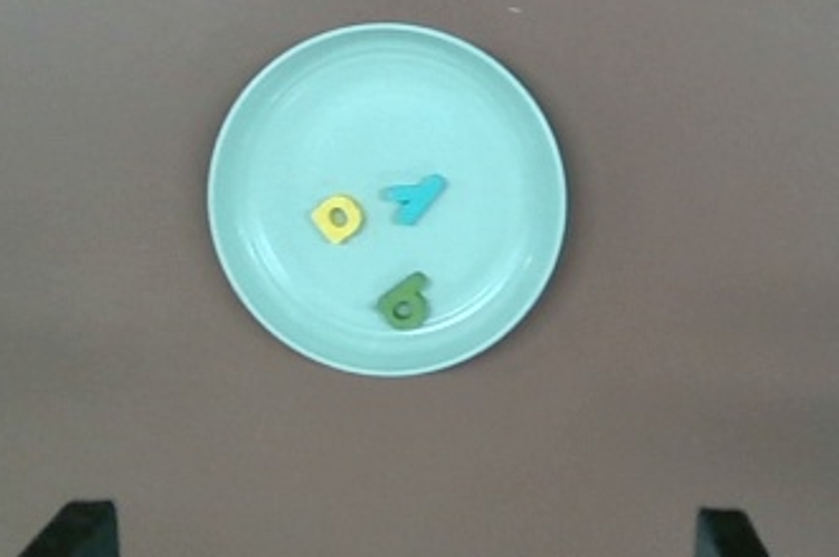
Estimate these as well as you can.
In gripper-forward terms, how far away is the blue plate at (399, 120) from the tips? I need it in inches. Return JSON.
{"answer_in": 15.7}
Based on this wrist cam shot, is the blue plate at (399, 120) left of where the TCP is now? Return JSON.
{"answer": true}
